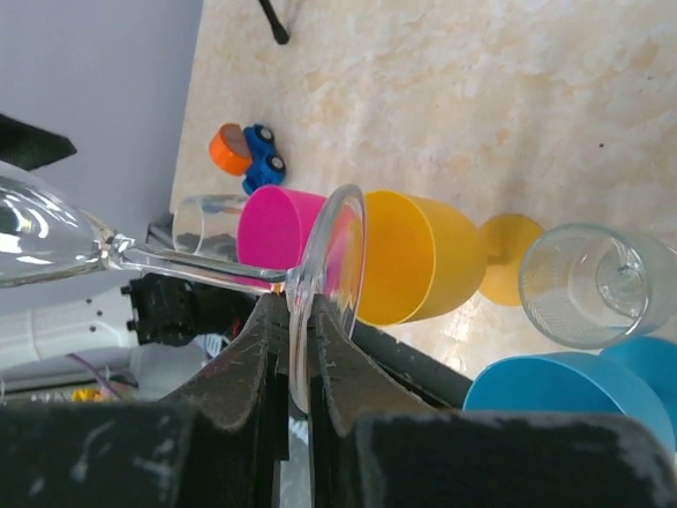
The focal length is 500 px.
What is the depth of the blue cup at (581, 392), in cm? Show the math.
Real size ≈ 8.5 cm
Endpoints: (483, 371), (667, 411)
Size in pixels = √((667 - 483)² + (411 - 371)²) = 188 px
Distance from the camera = focal length · real size / size in pixels = 500 · 8.5 / 188 = 22.6 cm
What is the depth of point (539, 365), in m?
0.230
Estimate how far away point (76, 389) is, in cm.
89.9
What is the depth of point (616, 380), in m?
0.222
